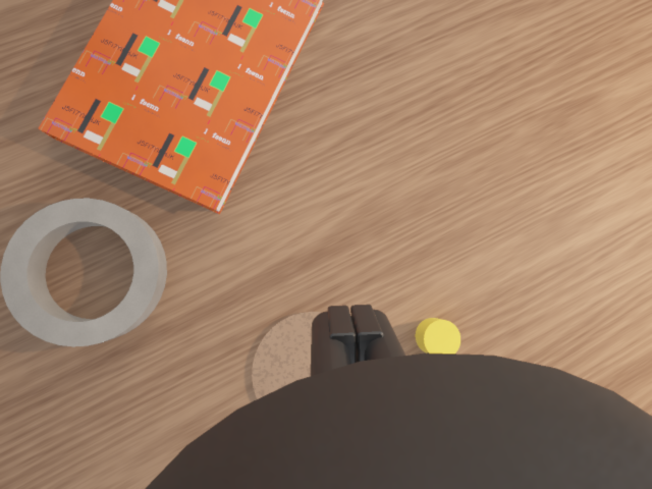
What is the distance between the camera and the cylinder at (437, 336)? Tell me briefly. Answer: About 33.3 cm.
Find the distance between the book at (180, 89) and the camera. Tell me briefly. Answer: Roughly 32.7 cm from the viewpoint.
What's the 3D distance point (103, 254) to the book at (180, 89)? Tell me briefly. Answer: Around 14.9 cm.
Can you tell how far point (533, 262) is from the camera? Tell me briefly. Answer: I'd estimate 37.2 cm.
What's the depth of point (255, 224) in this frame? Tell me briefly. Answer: It's about 34.5 cm away.
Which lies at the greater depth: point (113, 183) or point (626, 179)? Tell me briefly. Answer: Looks like point (626, 179).
